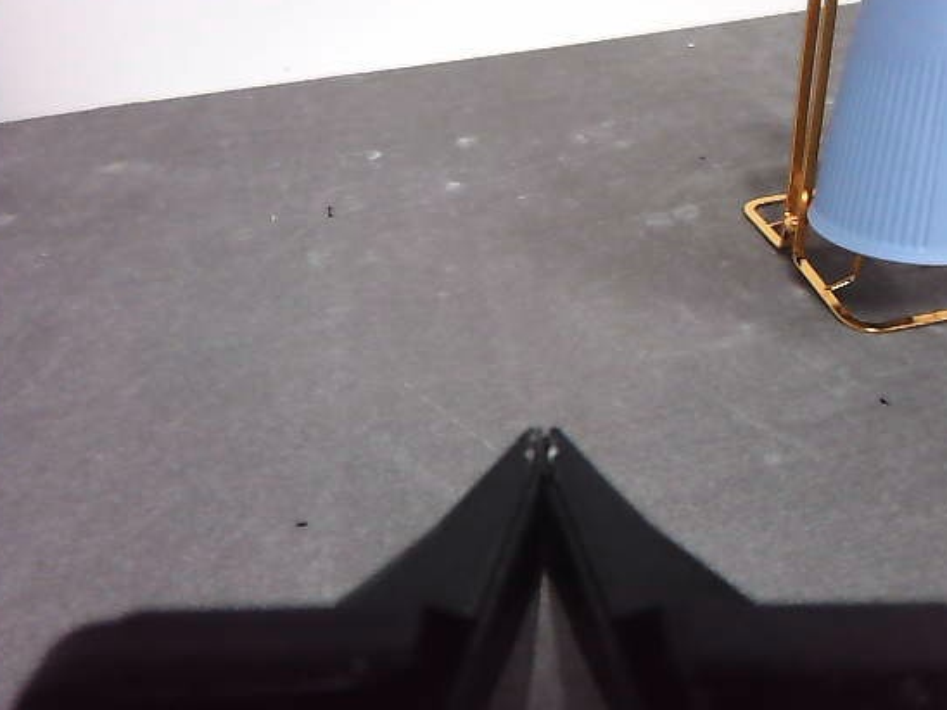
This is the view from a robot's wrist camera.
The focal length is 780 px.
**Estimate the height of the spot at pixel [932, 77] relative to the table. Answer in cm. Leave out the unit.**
11.2

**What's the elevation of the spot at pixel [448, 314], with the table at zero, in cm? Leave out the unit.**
0.0

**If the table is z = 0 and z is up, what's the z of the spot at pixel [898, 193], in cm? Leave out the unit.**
6.9

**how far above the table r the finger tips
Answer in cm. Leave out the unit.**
11.7

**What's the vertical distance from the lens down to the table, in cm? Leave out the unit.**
21.3

